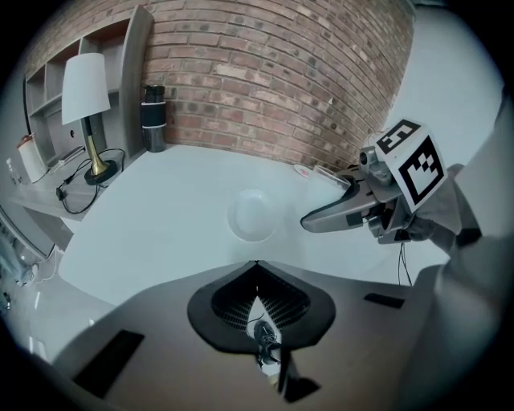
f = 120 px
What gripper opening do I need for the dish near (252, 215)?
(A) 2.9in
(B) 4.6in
B
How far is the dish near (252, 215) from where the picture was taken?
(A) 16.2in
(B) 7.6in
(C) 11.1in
C
